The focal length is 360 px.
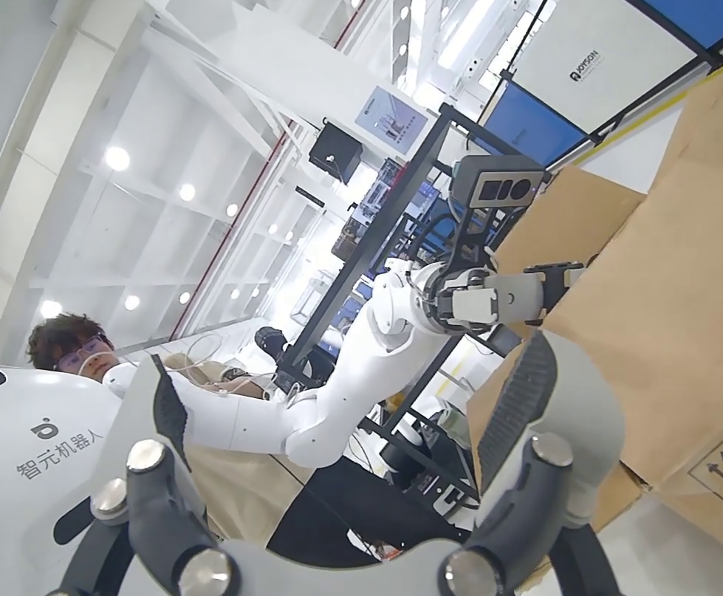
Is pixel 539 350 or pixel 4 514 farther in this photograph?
pixel 4 514

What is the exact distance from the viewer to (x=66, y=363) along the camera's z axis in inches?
42.18

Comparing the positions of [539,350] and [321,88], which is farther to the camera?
[321,88]

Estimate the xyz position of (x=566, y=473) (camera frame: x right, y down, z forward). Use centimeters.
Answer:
(4.1, 3.6, 6.9)

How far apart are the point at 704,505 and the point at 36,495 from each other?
0.467m

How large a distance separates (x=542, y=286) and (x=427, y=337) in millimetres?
164

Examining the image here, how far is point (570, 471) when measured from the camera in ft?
0.230

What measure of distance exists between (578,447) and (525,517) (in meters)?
0.023

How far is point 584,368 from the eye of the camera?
8.4cm

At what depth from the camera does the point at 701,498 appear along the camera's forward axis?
0.644 ft

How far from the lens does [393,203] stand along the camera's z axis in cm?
90.0

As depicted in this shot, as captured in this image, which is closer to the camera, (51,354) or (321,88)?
(51,354)

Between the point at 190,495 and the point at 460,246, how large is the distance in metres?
0.310

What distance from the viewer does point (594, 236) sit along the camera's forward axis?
0.462 metres

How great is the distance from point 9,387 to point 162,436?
1.211 ft

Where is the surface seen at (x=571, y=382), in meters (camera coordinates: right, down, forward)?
(0.048, 0.020, 0.080)

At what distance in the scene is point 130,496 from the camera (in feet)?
0.220

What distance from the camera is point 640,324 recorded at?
300 millimetres

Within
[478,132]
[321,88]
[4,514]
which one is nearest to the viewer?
[4,514]

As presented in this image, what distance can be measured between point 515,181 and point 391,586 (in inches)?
11.99

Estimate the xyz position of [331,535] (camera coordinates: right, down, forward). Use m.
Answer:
(-0.075, 0.589, 0.838)

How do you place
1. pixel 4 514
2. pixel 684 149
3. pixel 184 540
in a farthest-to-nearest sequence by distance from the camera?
pixel 684 149 > pixel 4 514 > pixel 184 540

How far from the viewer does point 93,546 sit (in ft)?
0.215
